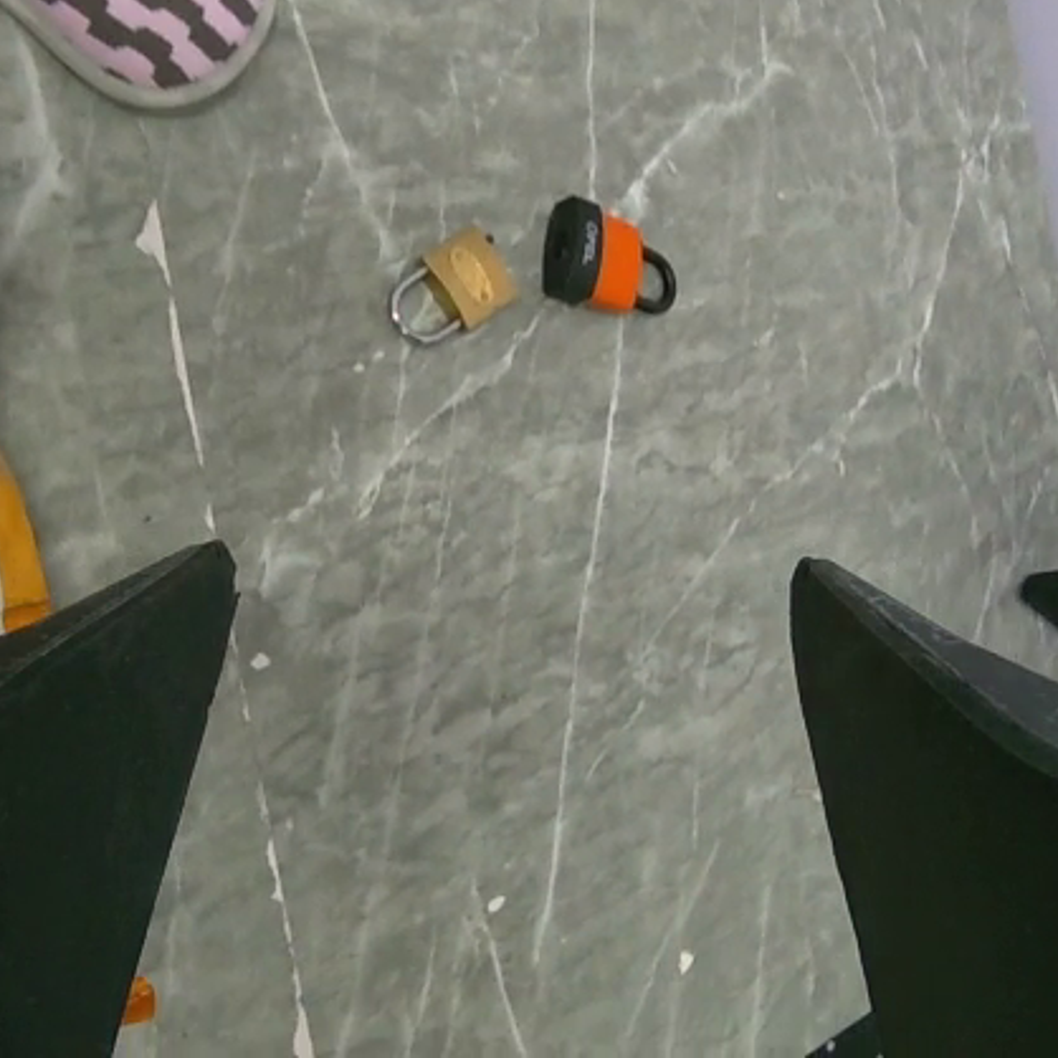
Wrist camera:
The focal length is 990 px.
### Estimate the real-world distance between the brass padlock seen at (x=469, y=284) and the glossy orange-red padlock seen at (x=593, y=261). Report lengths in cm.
About 6.0cm

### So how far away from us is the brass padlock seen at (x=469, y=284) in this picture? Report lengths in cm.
About 42.3cm

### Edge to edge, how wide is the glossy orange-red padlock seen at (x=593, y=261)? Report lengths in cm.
About 4.3cm

